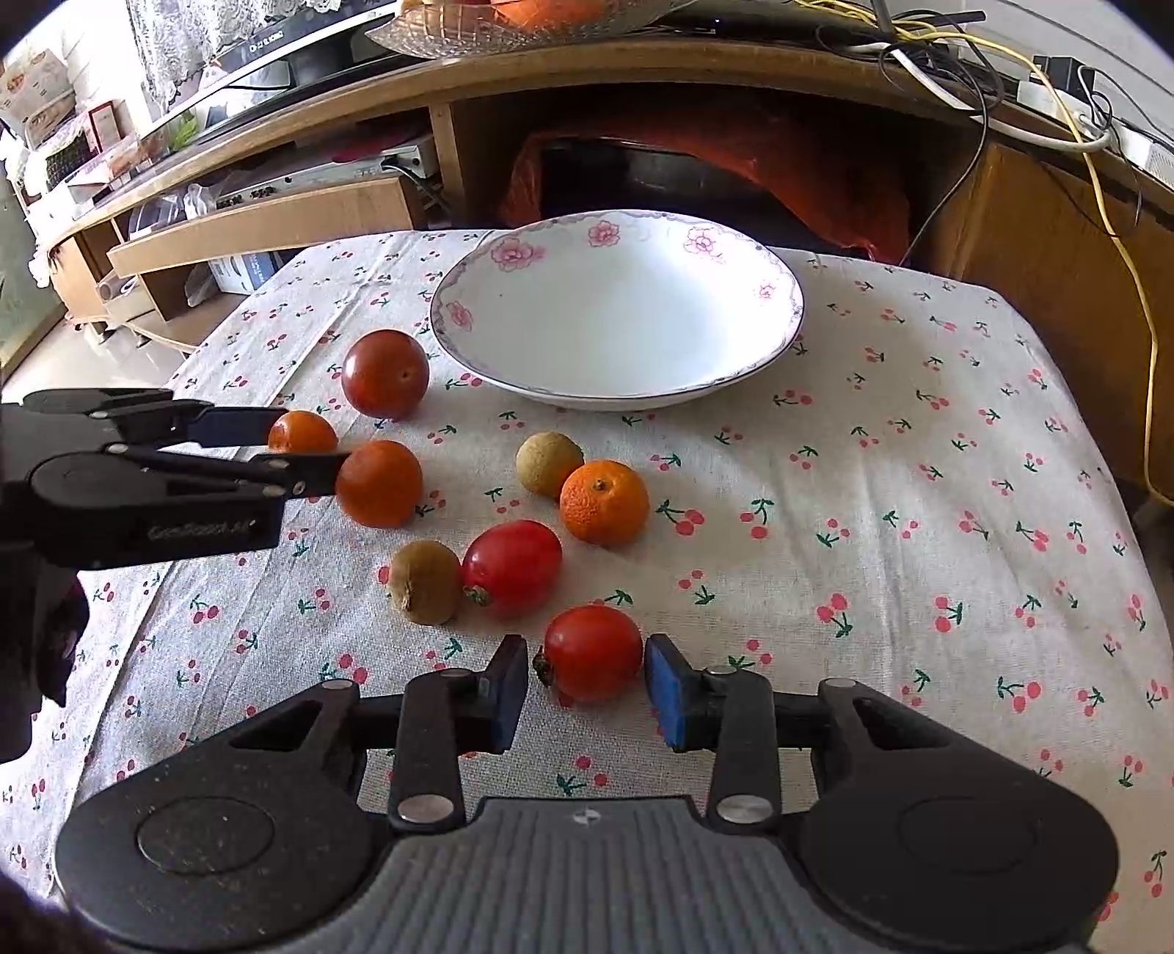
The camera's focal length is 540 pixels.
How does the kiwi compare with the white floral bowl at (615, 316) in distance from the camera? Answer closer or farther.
Closer.

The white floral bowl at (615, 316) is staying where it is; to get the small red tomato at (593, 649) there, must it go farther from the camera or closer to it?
Farther.

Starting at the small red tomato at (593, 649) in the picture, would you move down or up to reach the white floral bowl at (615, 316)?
Up.

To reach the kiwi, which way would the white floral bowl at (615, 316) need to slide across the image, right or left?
Left.

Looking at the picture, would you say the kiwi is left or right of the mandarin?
Left.

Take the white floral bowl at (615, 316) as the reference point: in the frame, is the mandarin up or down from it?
Down.

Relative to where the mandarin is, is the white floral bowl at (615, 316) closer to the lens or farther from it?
Farther.

